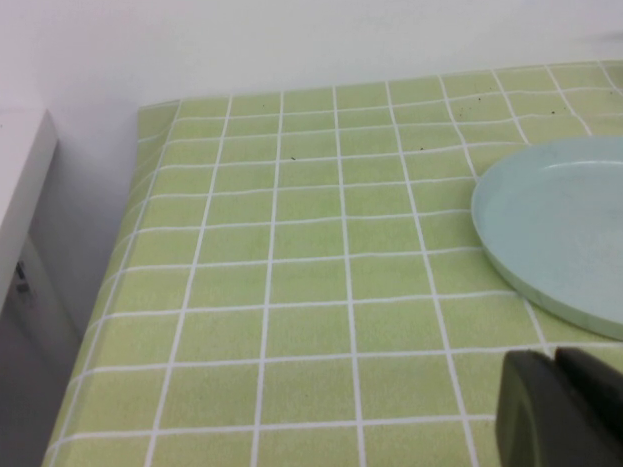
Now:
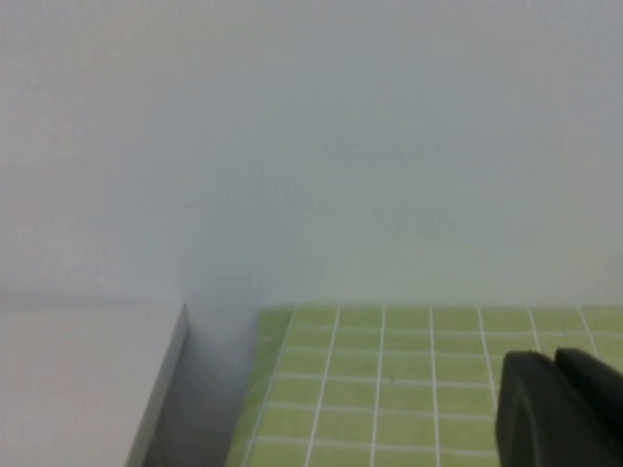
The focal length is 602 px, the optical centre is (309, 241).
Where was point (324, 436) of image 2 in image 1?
[217, 220]
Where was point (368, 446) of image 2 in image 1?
[267, 223]
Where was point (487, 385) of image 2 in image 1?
[396, 153]
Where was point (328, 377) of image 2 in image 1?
[220, 165]
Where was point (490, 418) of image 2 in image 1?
[400, 182]
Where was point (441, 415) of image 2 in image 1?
[347, 186]
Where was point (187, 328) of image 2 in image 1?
[56, 138]
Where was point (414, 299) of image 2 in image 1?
[315, 80]
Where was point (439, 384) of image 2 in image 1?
[344, 157]
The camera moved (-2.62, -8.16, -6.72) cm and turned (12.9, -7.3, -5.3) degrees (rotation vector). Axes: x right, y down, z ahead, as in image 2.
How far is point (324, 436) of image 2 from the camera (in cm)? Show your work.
Same point in image 1: (217, 220)
Lens distortion: small
With the camera's turn undone = (217, 220) rotated by (-12.9, 7.3, 5.3) degrees = (290, 351)
Shift in y = 351 - 436 = -85 px
Pixels from centre = 351 - 241 = 110 px
Depth = (focal length × move down - pixels from centre × move ahead) / shift = (602 × (-8.16) - 110 × (-6.72)) / (-85) = (-4912.32 - (-739.2)) / (-85) = -4173.12 / (-85) = 49.1 cm
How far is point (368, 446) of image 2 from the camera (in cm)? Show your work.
Same point in image 1: (267, 223)
Lens distortion: small
With the camera's turn undone = (267, 223) rotated by (-12.9, 7.3, 5.3) degrees = (339, 360)
Shift in y = 360 - 446 = -86 px
Pixels from centre = 360 - 241 = 119 px
Depth = (focal length × move down - pixels from centre × move ahead) / shift = (602 × (-8.16) - 119 × (-6.72)) / (-86) = (-4912.32 - (-799.68)) / (-86) = -4112.64 / (-86) = 47.8 cm
